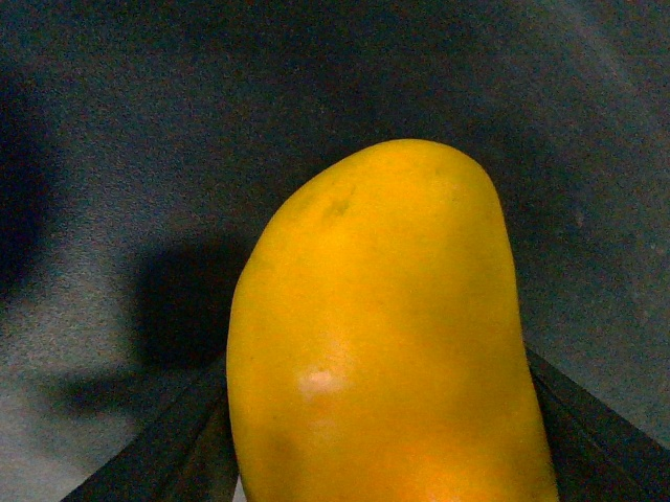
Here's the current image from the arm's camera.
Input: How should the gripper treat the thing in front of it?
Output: Grip it gently around its sides, as it looks like a ripe fruit that could bruise.
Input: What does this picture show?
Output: A close-up of a smooth yellow-orange object that looks like a mango, against a dark, grainy background with dark gripper parts at the lower edges.
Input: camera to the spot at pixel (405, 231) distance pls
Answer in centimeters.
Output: approx. 7.1 centimeters
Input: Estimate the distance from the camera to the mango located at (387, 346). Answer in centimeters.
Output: approx. 6.7 centimeters
